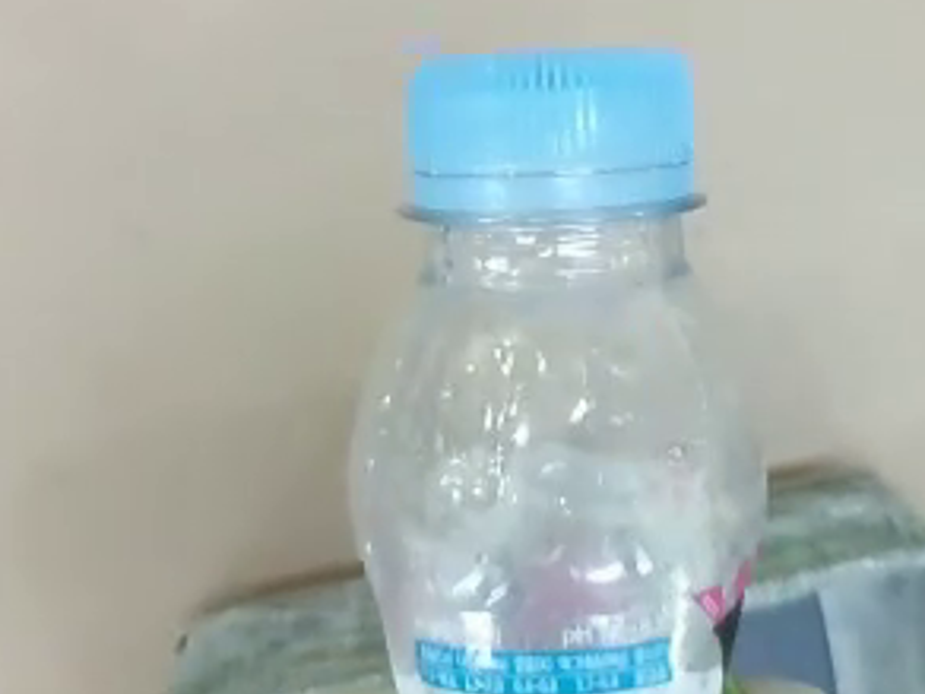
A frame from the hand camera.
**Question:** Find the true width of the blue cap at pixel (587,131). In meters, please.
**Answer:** Roughly 0.015 m

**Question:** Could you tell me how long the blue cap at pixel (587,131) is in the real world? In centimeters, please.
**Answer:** Roughly 2.7 cm

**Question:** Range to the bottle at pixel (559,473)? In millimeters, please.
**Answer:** Roughly 100 mm

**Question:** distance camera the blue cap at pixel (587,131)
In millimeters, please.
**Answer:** Roughly 103 mm

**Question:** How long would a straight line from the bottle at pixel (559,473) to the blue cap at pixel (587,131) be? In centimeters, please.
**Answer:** Roughly 3.1 cm

